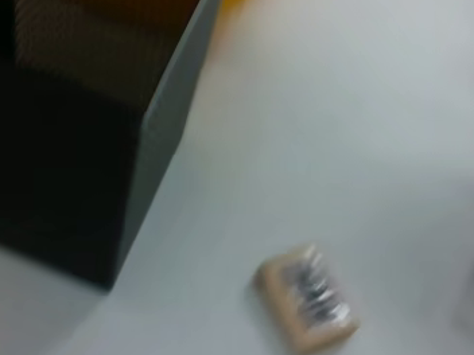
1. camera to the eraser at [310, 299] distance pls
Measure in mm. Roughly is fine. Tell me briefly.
It's about 275 millimetres away.
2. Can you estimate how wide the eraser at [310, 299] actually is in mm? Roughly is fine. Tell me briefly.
The eraser at [310, 299]: about 24 millimetres.
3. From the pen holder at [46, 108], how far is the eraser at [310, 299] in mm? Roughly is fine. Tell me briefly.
Roughly 125 millimetres.
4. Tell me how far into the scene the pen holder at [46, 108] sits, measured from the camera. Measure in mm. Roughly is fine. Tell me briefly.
It's 200 millimetres away.
